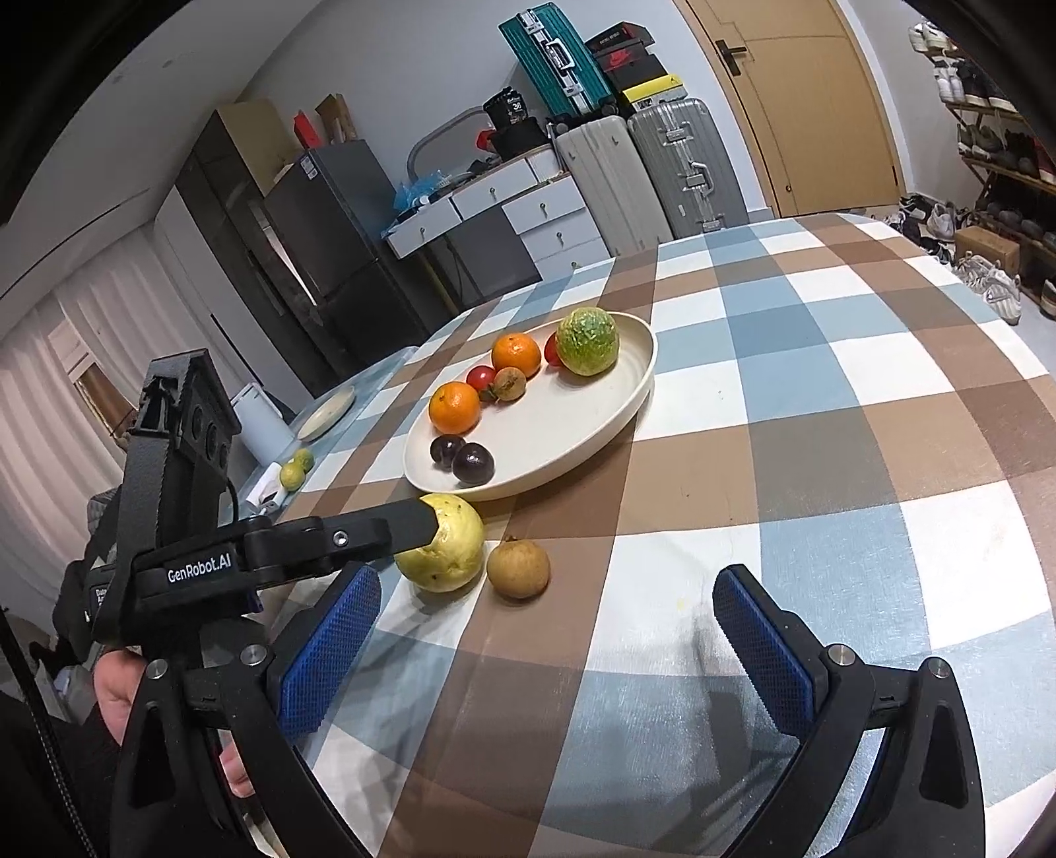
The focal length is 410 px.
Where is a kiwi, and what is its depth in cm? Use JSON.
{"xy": [519, 567], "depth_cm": 16.9}
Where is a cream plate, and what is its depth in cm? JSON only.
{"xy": [566, 415], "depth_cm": 27.6}
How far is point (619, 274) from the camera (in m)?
0.466
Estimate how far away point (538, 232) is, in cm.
167.3
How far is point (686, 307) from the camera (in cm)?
32.4
